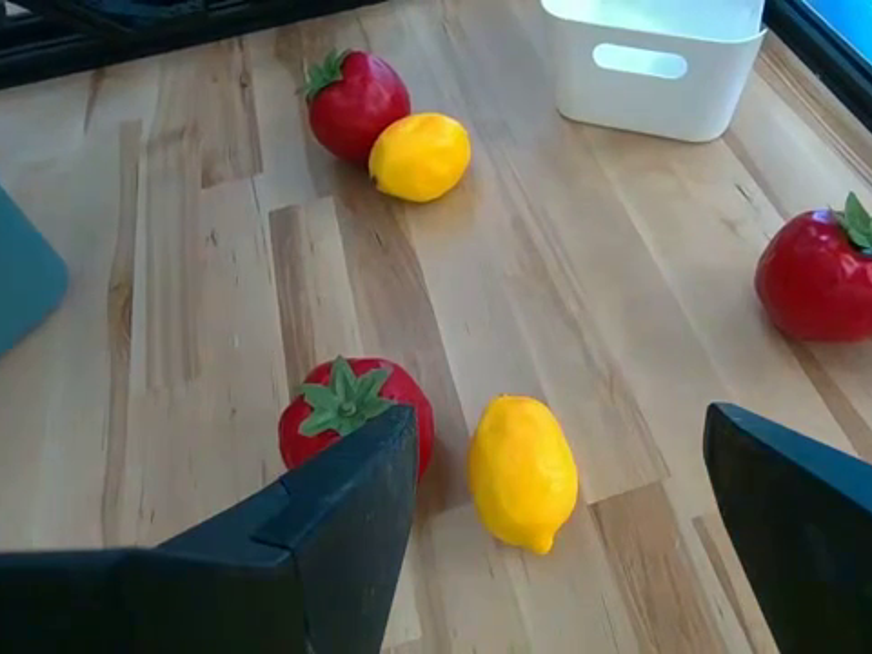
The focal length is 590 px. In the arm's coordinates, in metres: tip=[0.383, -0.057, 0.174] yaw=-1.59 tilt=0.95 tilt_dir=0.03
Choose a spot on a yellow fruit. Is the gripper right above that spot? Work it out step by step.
Yellow fruit: at (520, 464)
Going straight down, the gripper lands at: (568, 595)
Error right in the picture ≈ -0.019 m
Error up in the picture ≈ 0.044 m
Picture right, in the arm's axes = (cos(yaw), sin(yaw)) = (cos(-1.59), sin(-1.59)) = (-0.019, -1.000)
Picture up, in the arm's axes = (-sin(yaw), cos(yaw)) = (1.000, -0.019)
Move = error right × picture right + error up × picture up = -0.019 × (-0.019, -1.000) + 0.044 × (1.000, -0.019) = (0.044, 0.018) m
Goal = tip + move = (0.383, -0.057) + (0.044, 0.018) = (0.427, -0.039) m
Length of the move = √(0.044² + 0.018²) = 0.048 m
Lined up (within 0.02 m)? 0.048 ≥ 0.02, so no
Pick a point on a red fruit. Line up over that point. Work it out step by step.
Red fruit: at (355, 89)
Going straight down, the gripper lands at: (568, 595)
Error right in the picture ≈ -0.120 m
Error up in the picture ≈ 0.279 m
Picture right, in the arm's axes = (cos(yaw), sin(yaw)) = (cos(-1.59), sin(-1.59)) = (-0.019, -1.000)
Picture up, in the arm's axes = (-sin(yaw), cos(yaw)) = (1.000, -0.019)
Move = error right × picture right + error up × picture up = -0.120 × (-0.019, -1.000) + 0.279 × (1.000, -0.019) = (0.281, 0.115) m
Goal = tip + move = (0.383, -0.057) + (0.281, 0.115) = (0.664, 0.058) m
Length of the move = √(0.281² + 0.115²) = 0.304 m
Lined up to begin with (within 0.02 m)? 0.304 ≥ 0.02, so no
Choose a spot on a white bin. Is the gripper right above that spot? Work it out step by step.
White bin: at (654, 57)
Going straight down, the gripper lands at: (568, 595)
Error right in the picture ≈ 0.065 m
Error up in the picture ≈ 0.292 m
Picture right, in the arm's axes = (cos(yaw), sin(yaw)) = (cos(-1.59), sin(-1.59)) = (-0.019, -1.000)
Picture up, in the arm's axes = (-sin(yaw), cos(yaw)) = (1.000, -0.019)
Move = error right × picture right + error up × picture up = 0.065 × (-0.019, -1.000) + 0.292 × (1.000, -0.019) = (0.291, -0.071) m
Goal = tip + move = (0.383, -0.057) + (0.291, -0.071) = (0.674, -0.128) m
Length of the move = √(0.291² + (-0.071)²) = 0.300 m
Lined up (within 0.02 m)? 0.300 ≥ 0.02, so no
